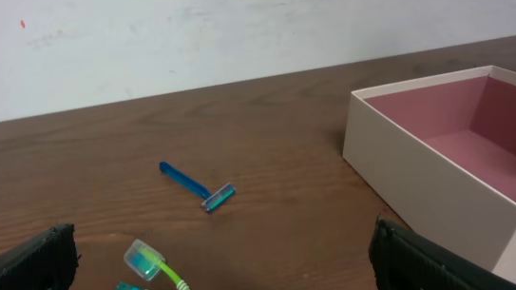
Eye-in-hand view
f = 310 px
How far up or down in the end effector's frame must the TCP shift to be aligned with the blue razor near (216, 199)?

down 14.5 cm

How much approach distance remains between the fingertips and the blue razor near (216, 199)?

about 19.7 cm

